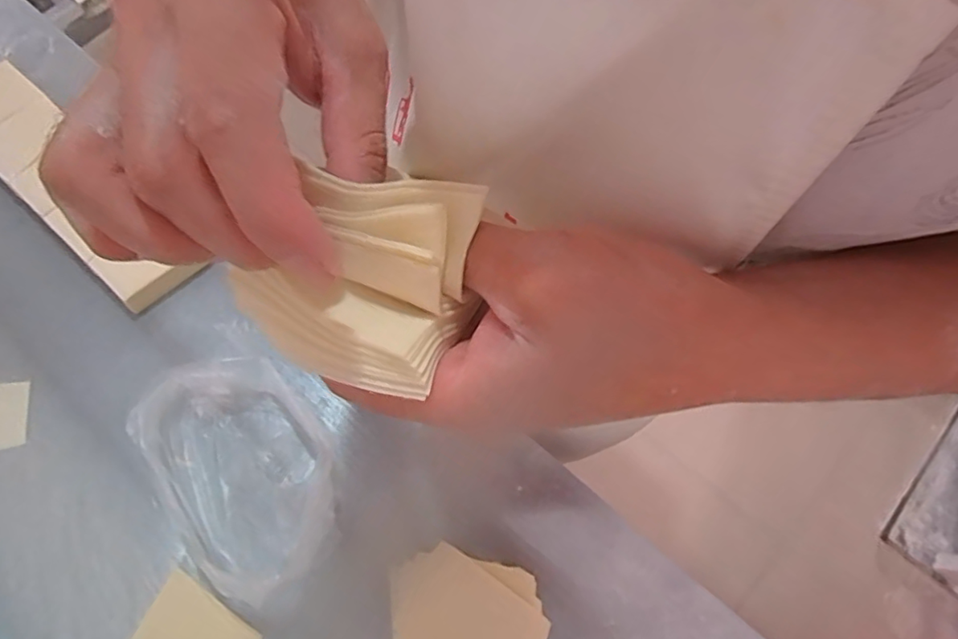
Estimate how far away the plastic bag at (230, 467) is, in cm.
53.2
